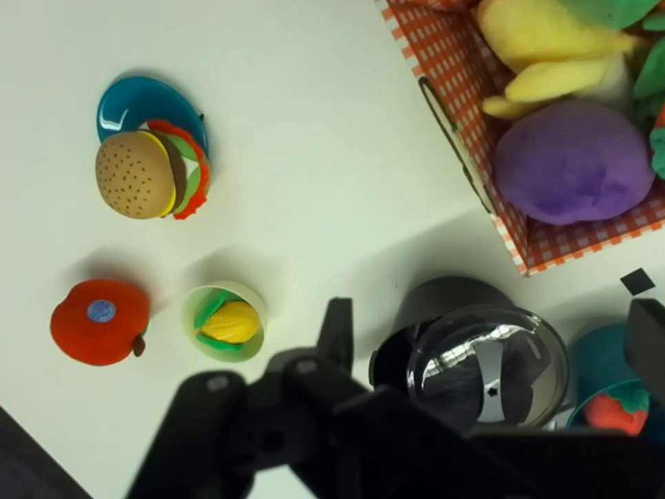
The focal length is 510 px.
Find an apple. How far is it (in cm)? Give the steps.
Location: (101, 326)
Edge pixels: (65, 298), (134, 340)
Size in pixels = sqrt((134 - 65)^2 + (340 - 298)^2) = 81 px
Real size ≈ 6.8 cm
Depth = focal length * real size / size in pixels = 510 * 6.8 / 81 = 42.8 cm
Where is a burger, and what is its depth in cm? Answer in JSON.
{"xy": [138, 176], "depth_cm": 36.0}
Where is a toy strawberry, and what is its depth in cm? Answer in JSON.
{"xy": [614, 415], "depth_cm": 39.1}
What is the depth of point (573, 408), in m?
0.363
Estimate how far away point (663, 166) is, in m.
0.259
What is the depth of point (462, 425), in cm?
35.1
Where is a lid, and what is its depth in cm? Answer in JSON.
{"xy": [490, 368], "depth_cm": 33.8}
